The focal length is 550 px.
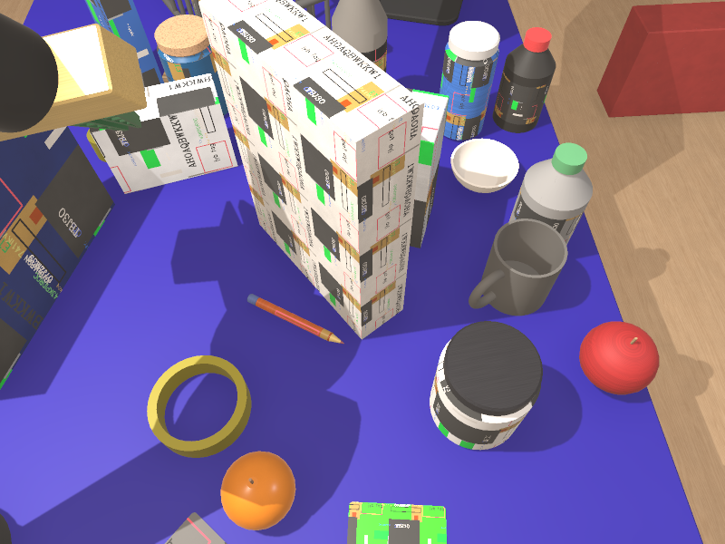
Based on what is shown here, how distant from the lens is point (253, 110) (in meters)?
0.460

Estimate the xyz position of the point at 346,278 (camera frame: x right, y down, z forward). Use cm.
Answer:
(-1.5, 0.6, 50.6)

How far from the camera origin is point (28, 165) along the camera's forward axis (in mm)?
533

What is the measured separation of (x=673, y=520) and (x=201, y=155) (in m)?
0.628

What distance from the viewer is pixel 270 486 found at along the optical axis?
0.448m

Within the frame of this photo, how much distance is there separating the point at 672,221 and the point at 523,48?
130.3 cm

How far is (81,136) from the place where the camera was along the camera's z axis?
74.9cm

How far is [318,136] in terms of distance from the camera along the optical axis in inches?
15.04

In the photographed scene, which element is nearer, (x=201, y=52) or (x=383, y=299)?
(x=383, y=299)

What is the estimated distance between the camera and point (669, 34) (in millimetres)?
1686

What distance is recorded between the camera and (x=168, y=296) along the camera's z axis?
611mm

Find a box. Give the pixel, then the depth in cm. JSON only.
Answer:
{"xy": [169, 137], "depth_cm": 64.4}

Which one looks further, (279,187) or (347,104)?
(279,187)

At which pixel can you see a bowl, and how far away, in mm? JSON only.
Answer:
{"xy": [484, 165], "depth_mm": 706}

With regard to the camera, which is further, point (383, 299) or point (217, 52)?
point (383, 299)

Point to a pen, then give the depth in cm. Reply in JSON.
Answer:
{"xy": [293, 318], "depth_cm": 58.3}

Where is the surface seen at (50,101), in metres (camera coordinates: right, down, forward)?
(-0.207, -0.113, 0.365)

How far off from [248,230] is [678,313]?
4.447 ft

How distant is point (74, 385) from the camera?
555 millimetres

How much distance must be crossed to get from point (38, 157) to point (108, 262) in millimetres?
141
